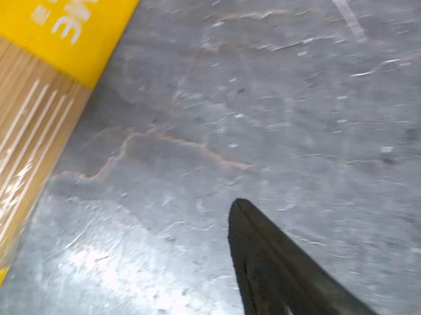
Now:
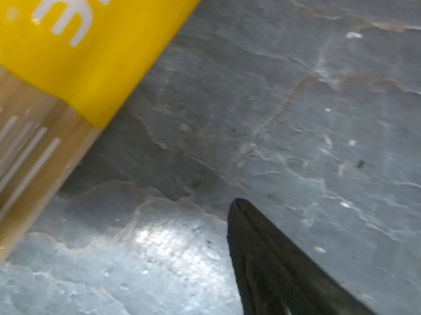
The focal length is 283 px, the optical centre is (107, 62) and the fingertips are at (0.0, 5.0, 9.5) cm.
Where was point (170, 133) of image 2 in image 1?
[134, 94]
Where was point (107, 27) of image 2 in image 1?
[88, 32]
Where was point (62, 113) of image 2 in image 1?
[72, 83]
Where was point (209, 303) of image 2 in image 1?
[179, 196]
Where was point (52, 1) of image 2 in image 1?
[59, 23]
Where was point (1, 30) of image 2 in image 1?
[36, 41]
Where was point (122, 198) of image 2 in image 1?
[114, 138]
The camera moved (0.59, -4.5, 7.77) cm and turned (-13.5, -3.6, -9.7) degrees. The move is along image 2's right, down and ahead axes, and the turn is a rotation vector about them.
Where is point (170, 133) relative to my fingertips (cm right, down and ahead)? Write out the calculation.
In image 1: (134, 94)
Lens distortion: small
With the camera's turn undone = (134, 94) rotated by (13.5, 3.6, 9.7) degrees = (152, 33)
Disparity in y = 33 - 133 = -100 px
Pixels from centre = 33 - 62 = -29 px
Depth = (focal length · move down - pixels from centre · move ahead) / disparity = (283 · (-4.5) - (-29) · 7.77) / (-100) = (-1273.5 - (-225.33)) / (-100) = -1048.17 / (-100) = 10.5 cm
Right of the camera = (x - centre x) · depth / focal length = (170 - 107) · 10.5 / 283 = 2.3 cm
Down from the camera = (y - centre y) · depth / focal length = (133 - 62) · 10.5 / 283 = 2.6 cm
Offset = (right, down, depth) - fingertips = (2.3, 2.6, 10.5) - (0.0, 5.0, 9.5) = (2.3, -2.4, 1.0) cm
Between the fingers? no
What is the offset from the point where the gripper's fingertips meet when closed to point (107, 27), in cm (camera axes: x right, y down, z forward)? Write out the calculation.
In image 1: (88, 32)
Lens distortion: small
With the camera's turn undone = (88, 32) rotated by (13.5, 3.6, 9.7) degrees = (117, -40)
Disparity in y = -40 - 27 = -67 px
Pixels from centre = -40 - 62 = -102 px
Depth = (focal length · move down - pixels from centre · move ahead) / disparity = (283 · (-4.5) - (-102) · 7.77) / (-67) = (-1273.5 - (-792.54)) / (-67) = -480.96 / (-67) = 7.2 cm
Right of the camera = (x - centre x) · depth / focal length = (107 - 107) · 7.2 / 283 = 0.0 cm
Down from the camera = (y - centre y) · depth / focal length = (27 - 62) · 7.2 / 283 = -0.9 cm
Offset = (right, down, depth) - fingertips = (0.0, -0.9, 7.2) - (0.0, 5.0, 9.5) = (0.0, -5.9, -2.3) cm
Between the fingers? no
